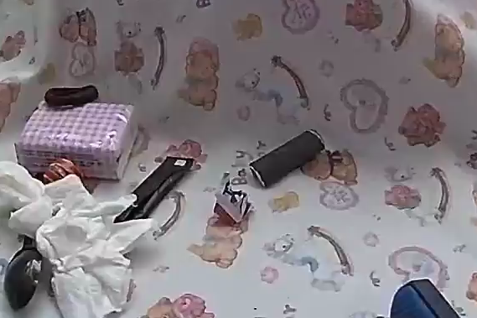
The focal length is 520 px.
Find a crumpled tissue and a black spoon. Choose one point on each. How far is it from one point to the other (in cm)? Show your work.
Crumpled tissue: pixel (80, 241), depth ≈ 26.2 cm
Black spoon: pixel (23, 278), depth ≈ 24.8 cm
Offset in the image plane ≈ 3.3 cm
Depth offset = 26.2 - 24.8 = 1.4 cm
Straight-line distance = √(offset in the image plane² + depth offset²) = √(3.3² + 1.4²) = 3.6 cm
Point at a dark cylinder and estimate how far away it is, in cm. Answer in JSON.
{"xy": [287, 159], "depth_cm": 32.1}
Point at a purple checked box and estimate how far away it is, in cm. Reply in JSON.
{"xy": [80, 140], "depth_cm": 32.7}
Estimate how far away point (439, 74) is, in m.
0.298
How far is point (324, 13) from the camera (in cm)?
31.6
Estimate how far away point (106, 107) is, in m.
0.353
